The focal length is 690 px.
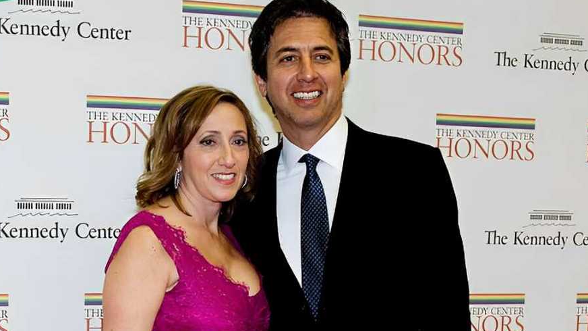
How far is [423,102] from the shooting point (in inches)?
96.5

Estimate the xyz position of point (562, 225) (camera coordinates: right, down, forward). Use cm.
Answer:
(100, 22, 258)

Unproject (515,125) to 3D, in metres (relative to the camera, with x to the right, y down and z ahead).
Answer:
(0.81, -0.14, 2.53)

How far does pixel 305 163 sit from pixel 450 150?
87 cm

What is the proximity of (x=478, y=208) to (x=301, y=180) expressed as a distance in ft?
3.14

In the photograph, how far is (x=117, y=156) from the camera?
2232mm

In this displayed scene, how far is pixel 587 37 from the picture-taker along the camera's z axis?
8.55 ft

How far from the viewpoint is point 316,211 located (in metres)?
1.72

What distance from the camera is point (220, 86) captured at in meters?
2.31

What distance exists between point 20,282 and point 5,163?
0.38m

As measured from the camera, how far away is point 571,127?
8.47ft

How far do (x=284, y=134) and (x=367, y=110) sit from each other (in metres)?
0.63

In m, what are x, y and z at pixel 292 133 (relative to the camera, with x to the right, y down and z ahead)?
(0.00, -0.08, 1.81)

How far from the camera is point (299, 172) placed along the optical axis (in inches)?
71.7

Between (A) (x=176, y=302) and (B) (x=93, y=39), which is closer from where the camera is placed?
(A) (x=176, y=302)

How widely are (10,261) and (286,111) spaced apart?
1060 mm

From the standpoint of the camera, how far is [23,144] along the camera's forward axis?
215 cm

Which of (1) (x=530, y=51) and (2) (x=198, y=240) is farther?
(1) (x=530, y=51)

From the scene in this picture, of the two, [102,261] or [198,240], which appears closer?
[198,240]

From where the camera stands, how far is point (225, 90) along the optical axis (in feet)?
5.66

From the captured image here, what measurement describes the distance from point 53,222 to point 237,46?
32.9 inches
